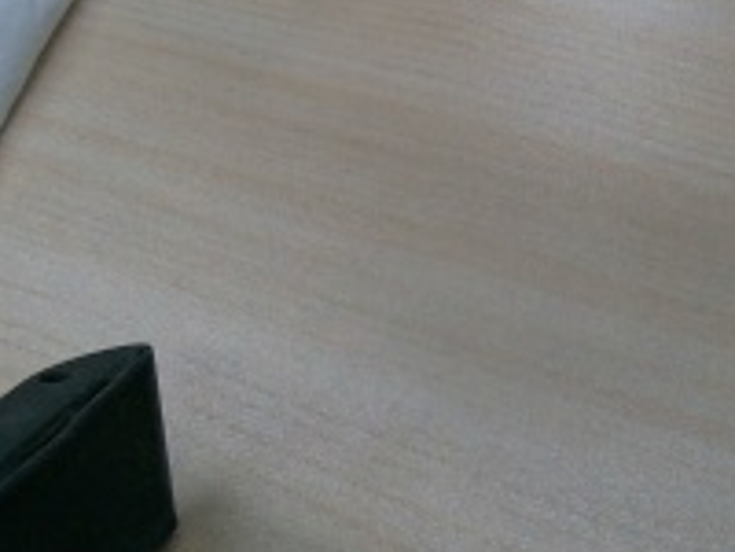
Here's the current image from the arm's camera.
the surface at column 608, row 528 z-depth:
10.5cm
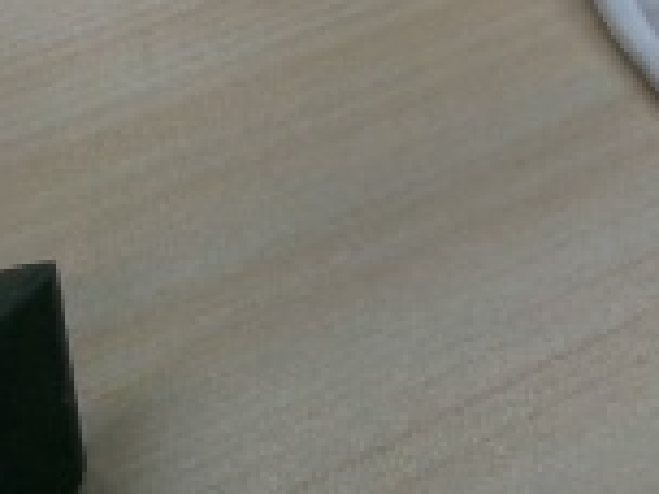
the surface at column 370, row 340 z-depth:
10.6cm
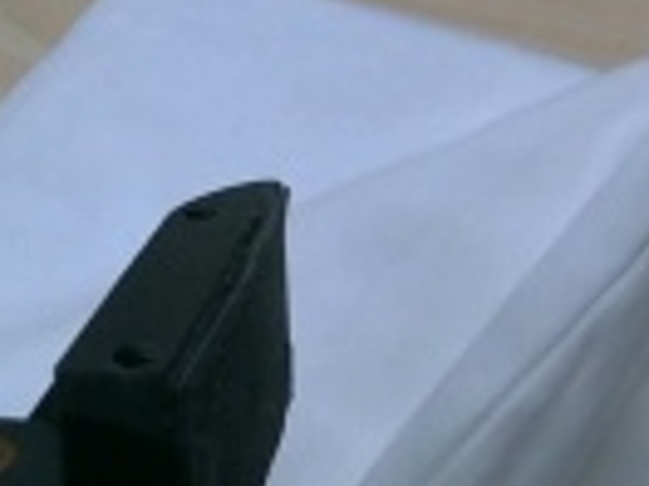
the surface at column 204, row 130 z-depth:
20.1cm
